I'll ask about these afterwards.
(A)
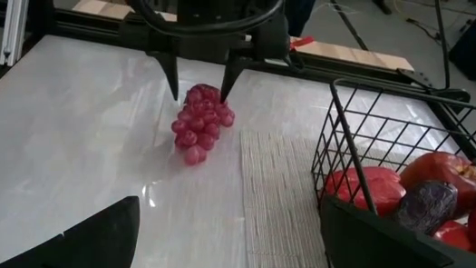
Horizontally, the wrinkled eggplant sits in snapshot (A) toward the right.
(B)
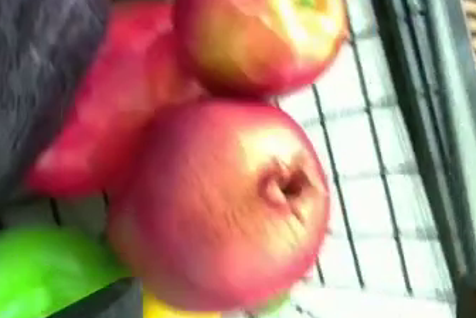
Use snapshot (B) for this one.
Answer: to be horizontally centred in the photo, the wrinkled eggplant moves right.
